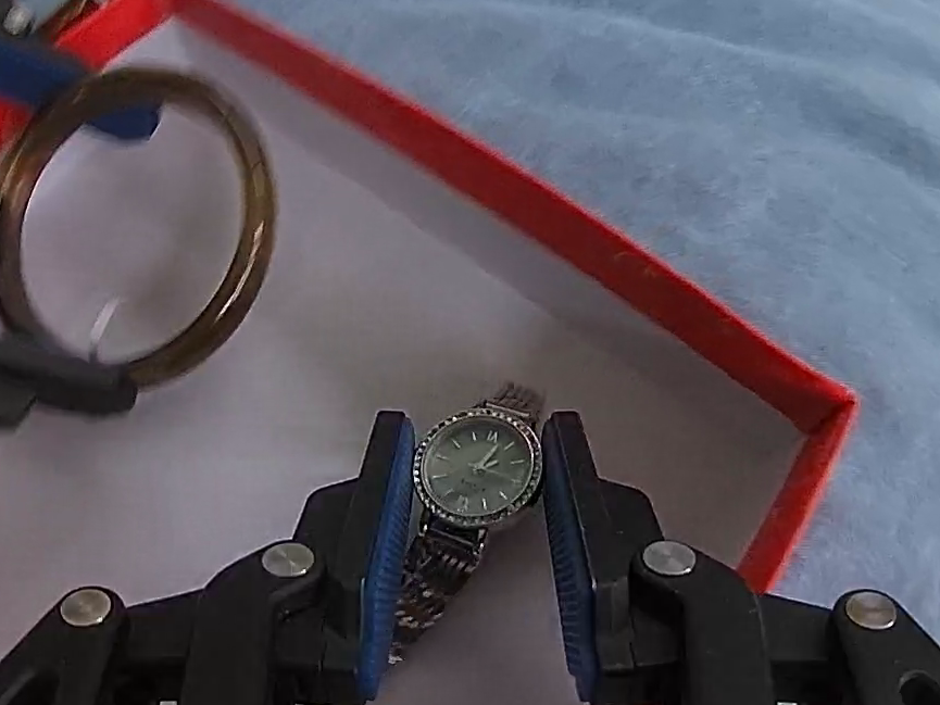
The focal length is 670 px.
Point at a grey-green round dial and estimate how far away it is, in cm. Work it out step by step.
Pixel: (476, 468)
Endpoints: (427, 492), (529, 445)
Span in pixels = √((529 - 427)² + (492 - 445)²) = 112 px
Real span ≈ 2.0 cm
Distance = focal length × real span / span in pixels = 670 × 2.0 / 112 = 12.0 cm
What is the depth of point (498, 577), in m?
0.12
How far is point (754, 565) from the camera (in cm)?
9.6
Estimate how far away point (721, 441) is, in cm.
12.5
